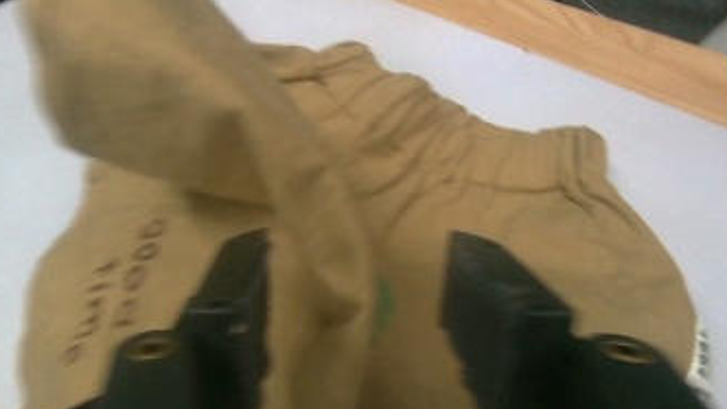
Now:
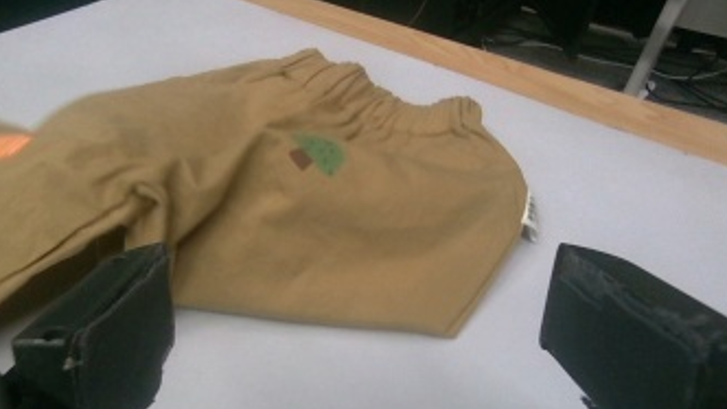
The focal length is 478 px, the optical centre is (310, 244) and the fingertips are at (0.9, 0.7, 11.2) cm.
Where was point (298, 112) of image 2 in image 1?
[336, 156]
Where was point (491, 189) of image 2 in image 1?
[634, 313]
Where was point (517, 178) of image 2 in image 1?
[677, 293]
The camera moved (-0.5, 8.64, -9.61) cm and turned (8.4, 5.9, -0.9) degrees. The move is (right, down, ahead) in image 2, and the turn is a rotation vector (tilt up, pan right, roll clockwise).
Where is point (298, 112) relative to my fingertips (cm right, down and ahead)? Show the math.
Same point in image 1: (336, 156)
Lens distortion: small
Corrected for the turn = (336, 156) rotated by (-8.4, -5.9, 0.9) degrees = (287, 227)
Parallax in y = 227 - 112 = 115 px
Pixels from centre = 227 - 244 = -17 px
Depth = (focal length * move down - pixels from centre * move ahead) / parallax = (478 * 8.64 - (-17) * (-9.61)) / 115 = (4129.92 - 163.37) / 115 = 3966.55 / 115 = 34.5 cm
Right of the camera = (x - centre x) * depth / focal length = (298 - 310) * 34.5 / 478 = -0.9 cm
Down from the camera = (y - centre y) * depth / focal length = (112 - 244) * 34.5 / 478 = -9.5 cm
From the fingertips = (right, down, depth) - fingertips = (-0.9, -9.5, 34.5) - (0.9, 0.7, 11.2) = (-1.8, -10.2, 23.3) cm
If I closed now, would that point be between the fingertips? no
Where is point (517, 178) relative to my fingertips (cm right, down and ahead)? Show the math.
Same point in image 1: (677, 293)
Lens distortion: small
Corrected for the turn = (677, 293) rotated by (-8.4, -5.9, 0.9) degrees = (611, 365)
Parallax in y = 365 - 178 = 187 px
Pixels from centre = 365 - 244 = 121 px
Depth = (focal length * move down - pixels from centre * move ahead) / parallax = (478 * 8.64 - 121 * (-9.61)) / 187 = (4129.92 - (-1162.81)) / 187 = 5292.73 / 187 = 28.3 cm
Right of the camera = (x - centre x) * depth / focal length = (517 - 310) * 28.3 / 478 = 12.3 cm
Down from the camera = (y - centre y) * depth / focal length = (178 - 244) * 28.3 / 478 = -3.9 cm
From the fingertips = (right, down, depth) - fingertips = (12.3, -3.9, 28.3) - (0.9, 0.7, 11.2) = (11.4, -4.6, 17.1) cm
If I closed now, would that point be between the fingertips? no
